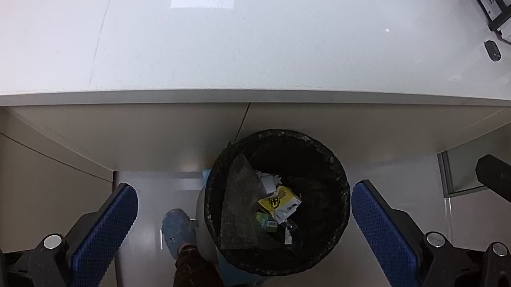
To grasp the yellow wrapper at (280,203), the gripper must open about 8 cm.
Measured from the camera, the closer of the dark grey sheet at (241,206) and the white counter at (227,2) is the white counter.
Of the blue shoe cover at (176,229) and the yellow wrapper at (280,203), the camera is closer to the yellow wrapper.
